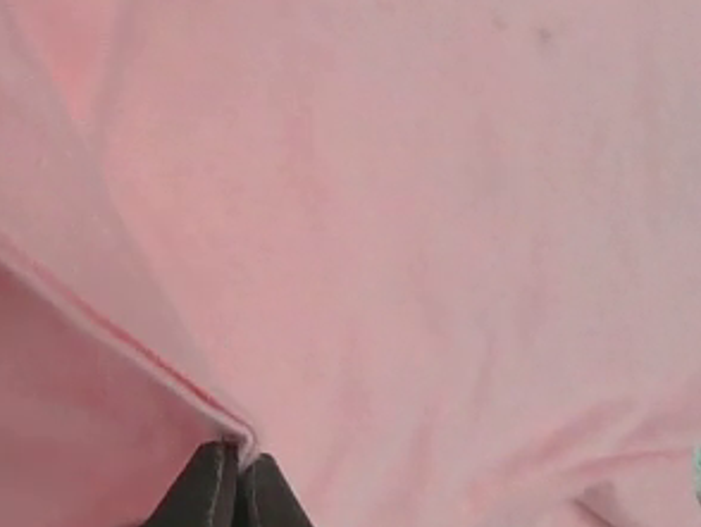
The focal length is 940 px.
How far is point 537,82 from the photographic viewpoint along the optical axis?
0.728 feet

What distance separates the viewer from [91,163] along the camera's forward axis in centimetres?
17.8

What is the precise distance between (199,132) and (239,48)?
0.018 metres

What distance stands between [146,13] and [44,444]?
0.087 metres

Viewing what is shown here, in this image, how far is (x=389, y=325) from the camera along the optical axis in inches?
8.87

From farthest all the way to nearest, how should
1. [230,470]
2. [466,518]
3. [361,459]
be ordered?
[466,518]
[361,459]
[230,470]

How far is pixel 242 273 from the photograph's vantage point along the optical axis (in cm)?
20.3

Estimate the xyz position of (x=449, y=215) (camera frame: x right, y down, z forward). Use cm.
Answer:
(2.2, -1.1, 22.3)

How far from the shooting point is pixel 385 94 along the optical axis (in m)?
0.205

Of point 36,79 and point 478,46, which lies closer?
point 36,79

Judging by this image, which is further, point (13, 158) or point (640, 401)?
point (640, 401)

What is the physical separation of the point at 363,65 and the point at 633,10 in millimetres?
69

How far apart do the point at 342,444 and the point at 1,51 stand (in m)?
0.123

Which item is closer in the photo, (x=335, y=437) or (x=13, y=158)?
(x=13, y=158)

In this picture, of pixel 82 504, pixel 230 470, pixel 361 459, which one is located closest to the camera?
pixel 230 470

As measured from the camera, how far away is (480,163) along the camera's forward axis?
0.222m

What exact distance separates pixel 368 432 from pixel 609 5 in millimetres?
113

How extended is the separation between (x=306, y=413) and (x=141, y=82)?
0.088m

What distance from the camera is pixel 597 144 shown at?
23.6 centimetres

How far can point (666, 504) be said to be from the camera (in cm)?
29.0

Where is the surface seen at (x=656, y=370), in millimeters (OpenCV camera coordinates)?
(86, 31, 274)

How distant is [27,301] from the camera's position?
0.575 ft

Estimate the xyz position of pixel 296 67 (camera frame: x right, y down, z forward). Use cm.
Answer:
(-1.1, -3.9, 19.3)
